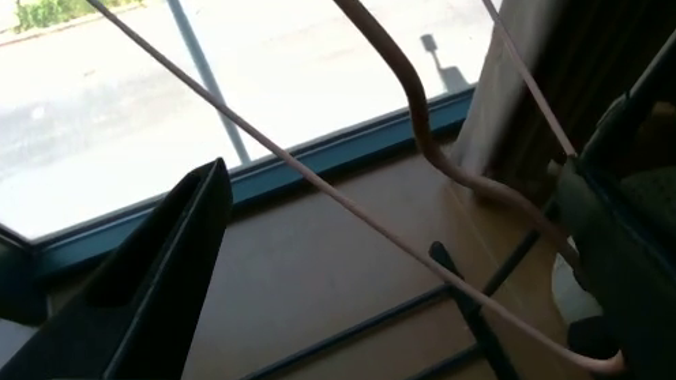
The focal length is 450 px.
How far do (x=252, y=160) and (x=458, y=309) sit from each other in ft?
2.441

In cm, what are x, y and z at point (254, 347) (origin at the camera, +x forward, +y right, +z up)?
(112.5, -20.8, -39.5)

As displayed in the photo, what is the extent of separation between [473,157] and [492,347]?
503 millimetres

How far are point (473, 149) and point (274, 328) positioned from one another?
0.716 m

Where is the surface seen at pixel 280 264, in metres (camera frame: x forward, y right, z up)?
(1.234, -0.158, -0.205)

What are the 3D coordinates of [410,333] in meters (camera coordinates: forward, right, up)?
(1.109, 0.183, -0.359)

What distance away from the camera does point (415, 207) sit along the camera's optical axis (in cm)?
129.1

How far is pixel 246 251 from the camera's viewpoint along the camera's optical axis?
126.2 centimetres

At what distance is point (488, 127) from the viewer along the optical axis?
3.566ft

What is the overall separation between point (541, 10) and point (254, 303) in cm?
94.4

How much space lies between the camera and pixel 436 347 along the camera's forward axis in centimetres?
108.3

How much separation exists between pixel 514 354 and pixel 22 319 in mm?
1241

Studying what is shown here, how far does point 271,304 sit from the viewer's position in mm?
1179

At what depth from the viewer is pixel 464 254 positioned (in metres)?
1.206

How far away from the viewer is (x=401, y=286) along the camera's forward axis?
1172 millimetres

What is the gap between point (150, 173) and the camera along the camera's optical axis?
1.342 m

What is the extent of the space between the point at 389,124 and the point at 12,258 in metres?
1.099

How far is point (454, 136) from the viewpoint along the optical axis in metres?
1.413
